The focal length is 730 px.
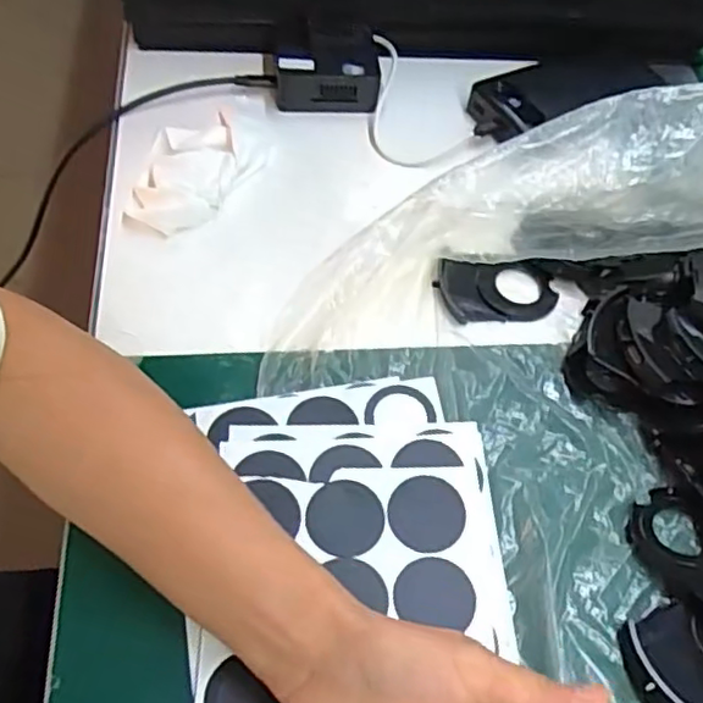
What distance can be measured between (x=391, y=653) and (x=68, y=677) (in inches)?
5.87

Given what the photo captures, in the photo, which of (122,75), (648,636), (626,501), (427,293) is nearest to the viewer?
(648,636)

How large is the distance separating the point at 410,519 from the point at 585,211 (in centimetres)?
20.7

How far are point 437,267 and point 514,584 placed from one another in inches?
7.87

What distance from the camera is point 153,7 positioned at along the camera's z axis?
54.8 cm

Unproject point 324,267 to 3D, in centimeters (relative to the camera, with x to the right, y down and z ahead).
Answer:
(-1.5, -4.6, 39.7)

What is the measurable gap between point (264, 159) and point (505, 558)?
1.032 feet

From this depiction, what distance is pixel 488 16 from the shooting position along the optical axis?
1.930ft

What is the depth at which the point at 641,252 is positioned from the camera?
0.444 m

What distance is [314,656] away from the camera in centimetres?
28.9

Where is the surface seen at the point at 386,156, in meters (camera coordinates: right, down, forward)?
(0.026, -0.145, 0.541)

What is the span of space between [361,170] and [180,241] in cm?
14.5

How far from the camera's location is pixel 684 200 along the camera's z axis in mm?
424

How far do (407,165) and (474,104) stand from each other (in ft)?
0.264

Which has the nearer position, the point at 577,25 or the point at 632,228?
the point at 632,228

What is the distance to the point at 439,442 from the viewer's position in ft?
1.306

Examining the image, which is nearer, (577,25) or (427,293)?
(427,293)

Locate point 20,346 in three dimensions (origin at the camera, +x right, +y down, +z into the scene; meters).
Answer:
(-0.154, -0.003, 0.336)

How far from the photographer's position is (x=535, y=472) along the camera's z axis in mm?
399

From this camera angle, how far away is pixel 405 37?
59.1 cm

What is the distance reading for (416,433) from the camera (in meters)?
0.401

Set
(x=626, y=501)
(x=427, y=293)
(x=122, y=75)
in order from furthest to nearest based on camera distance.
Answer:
(x=122, y=75) → (x=427, y=293) → (x=626, y=501)

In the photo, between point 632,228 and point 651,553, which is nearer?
point 651,553
